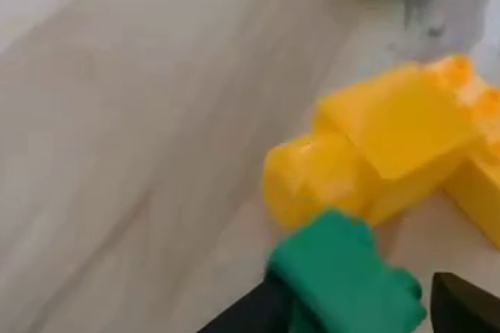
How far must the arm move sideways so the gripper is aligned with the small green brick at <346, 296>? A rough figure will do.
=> left 4 millimeters
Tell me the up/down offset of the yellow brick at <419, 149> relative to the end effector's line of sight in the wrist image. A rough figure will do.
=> up 26 millimeters
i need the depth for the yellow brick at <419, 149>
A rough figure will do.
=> 127 millimeters
